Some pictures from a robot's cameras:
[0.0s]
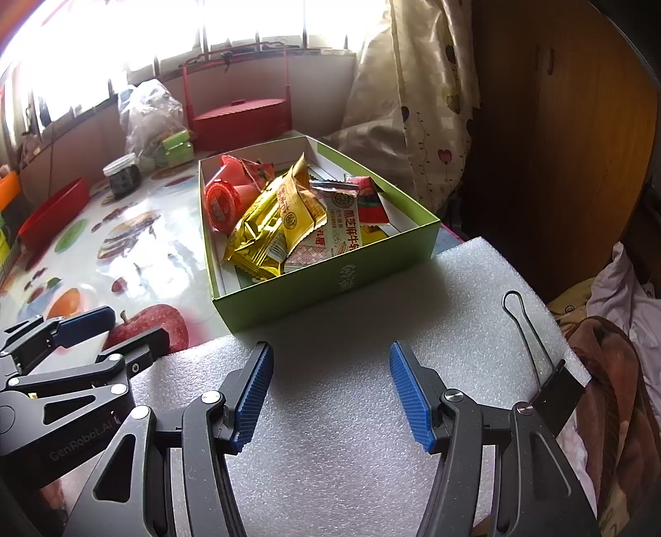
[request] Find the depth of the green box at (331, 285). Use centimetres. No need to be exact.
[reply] About 14 centimetres.
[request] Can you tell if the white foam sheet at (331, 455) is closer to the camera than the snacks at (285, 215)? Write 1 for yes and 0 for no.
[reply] 1
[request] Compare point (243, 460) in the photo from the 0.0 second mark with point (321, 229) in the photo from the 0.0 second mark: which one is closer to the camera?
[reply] Point (243, 460) in the photo from the 0.0 second mark.
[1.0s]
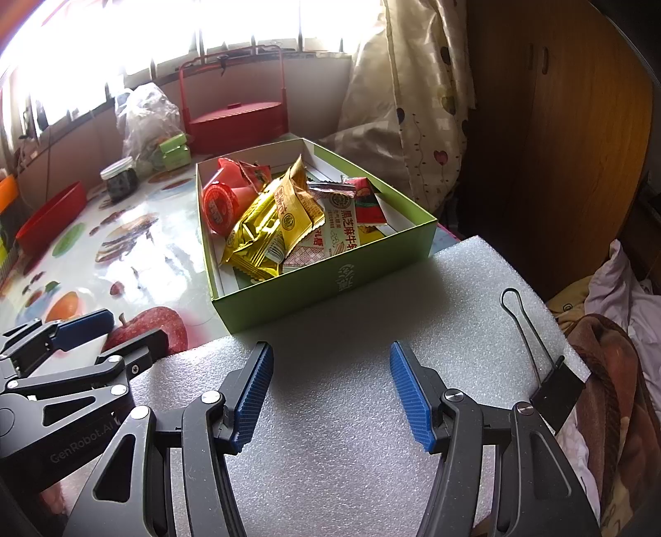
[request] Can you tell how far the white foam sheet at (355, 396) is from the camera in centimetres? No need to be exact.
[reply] About 11 centimetres.
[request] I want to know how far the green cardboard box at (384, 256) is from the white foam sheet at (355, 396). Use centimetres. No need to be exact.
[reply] About 8 centimetres.
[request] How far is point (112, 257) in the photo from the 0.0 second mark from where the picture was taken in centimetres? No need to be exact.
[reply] About 20 centimetres.
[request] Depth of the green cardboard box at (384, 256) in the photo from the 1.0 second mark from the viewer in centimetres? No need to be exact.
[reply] About 15 centimetres.
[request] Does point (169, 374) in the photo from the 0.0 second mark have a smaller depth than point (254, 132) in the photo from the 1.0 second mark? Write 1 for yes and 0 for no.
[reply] 1
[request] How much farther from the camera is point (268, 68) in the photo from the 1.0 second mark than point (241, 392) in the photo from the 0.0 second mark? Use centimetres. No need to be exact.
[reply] 42 centimetres.
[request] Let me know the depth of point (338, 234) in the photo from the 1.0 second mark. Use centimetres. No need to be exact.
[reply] About 15 centimetres.
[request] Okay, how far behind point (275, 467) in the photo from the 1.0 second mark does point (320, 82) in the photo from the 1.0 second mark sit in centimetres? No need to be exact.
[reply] About 50 centimetres.
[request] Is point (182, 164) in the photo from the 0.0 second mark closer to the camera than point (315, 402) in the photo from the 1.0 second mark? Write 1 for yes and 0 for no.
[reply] 0
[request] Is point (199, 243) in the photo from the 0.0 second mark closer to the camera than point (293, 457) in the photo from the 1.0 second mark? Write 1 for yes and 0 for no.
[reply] 0
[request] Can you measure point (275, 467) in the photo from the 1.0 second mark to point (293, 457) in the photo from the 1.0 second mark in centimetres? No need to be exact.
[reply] About 1 centimetre.
